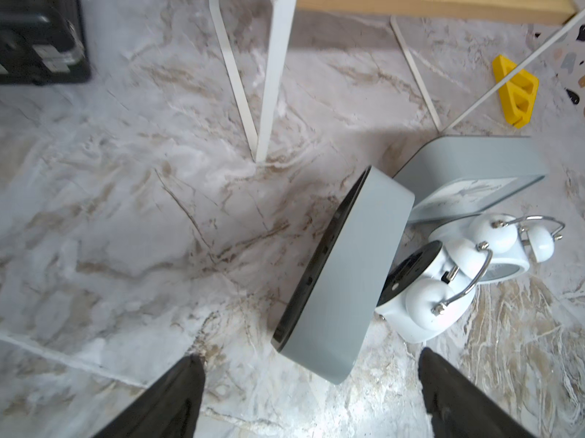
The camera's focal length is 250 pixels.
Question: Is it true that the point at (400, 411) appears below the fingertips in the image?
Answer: Yes.

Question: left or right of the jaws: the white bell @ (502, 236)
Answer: The white bell @ (502, 236) is positioned to the gripper's right.

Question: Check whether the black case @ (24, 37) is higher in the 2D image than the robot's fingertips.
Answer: Yes.

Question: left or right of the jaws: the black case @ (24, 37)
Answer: The black case @ (24, 37) is positioned to the gripper's left.

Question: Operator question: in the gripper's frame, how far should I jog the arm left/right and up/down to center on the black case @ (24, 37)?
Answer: Aligning the claw with the black case @ (24, 37) in the gripper's frame takes 21.8 cm left and 12.5 cm up.

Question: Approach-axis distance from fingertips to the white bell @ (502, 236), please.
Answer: Ignoring sideways offset, the white bell @ (502, 236) is ahead of the fingertips along the gripper's axis by 12.3 cm.

